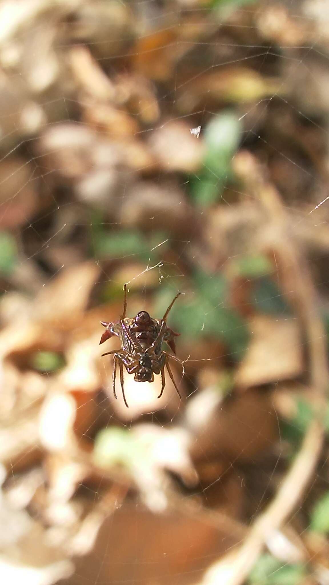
**Question:** I want to know how far the green leaf at x=216, y=158 is from the camera. (Unit: cm)
**Answer:** 20.8 cm

**Question:** Tell me the distance from the viewpoint to the spot at x=299, y=68. (Unit: cm)
**Answer:** 22.0 cm

**Question:** How far is the spot at x=18, y=83 from me, looking through this camera? (Unit: cm)
**Answer:** 21.9 cm

**Question:** Tell me if the spot at x=320, y=341 is nearer to the camera than 30 cm. (Y/N)
**Answer:** Y

